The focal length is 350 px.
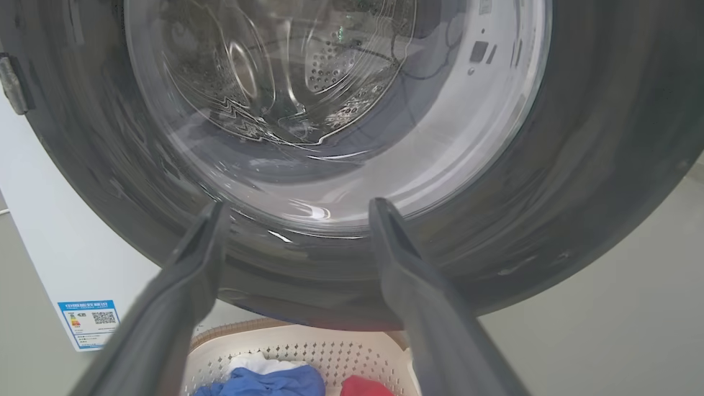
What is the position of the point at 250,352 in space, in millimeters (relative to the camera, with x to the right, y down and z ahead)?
(-136, 206, 462)

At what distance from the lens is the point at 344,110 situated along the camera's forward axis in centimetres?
42.0

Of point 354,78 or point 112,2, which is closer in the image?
point 112,2

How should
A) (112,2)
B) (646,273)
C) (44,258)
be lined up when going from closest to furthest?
(112,2) → (44,258) → (646,273)

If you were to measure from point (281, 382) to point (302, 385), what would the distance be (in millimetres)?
31

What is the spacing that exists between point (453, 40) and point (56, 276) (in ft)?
1.743

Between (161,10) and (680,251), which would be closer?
(161,10)

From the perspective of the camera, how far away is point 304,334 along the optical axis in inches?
18.71

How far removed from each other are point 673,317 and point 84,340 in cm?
112.0

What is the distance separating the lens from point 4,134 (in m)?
0.282

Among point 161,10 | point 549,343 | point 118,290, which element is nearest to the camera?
point 161,10

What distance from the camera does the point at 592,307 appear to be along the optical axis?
2.585ft

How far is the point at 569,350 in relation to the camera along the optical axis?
0.690 meters

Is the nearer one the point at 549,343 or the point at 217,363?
the point at 217,363

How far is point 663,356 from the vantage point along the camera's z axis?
0.712 m

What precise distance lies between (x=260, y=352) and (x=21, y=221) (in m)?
0.321

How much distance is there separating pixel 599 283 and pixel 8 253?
1.271 metres

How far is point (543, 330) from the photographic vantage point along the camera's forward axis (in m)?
0.717

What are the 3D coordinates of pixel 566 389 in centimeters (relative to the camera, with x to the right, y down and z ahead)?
(35.8, 32.1, 62.3)

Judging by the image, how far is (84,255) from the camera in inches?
15.04

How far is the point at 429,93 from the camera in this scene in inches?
15.72

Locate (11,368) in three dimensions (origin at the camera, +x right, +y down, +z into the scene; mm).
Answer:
(-508, 258, 465)

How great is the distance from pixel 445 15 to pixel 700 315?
92.1 centimetres
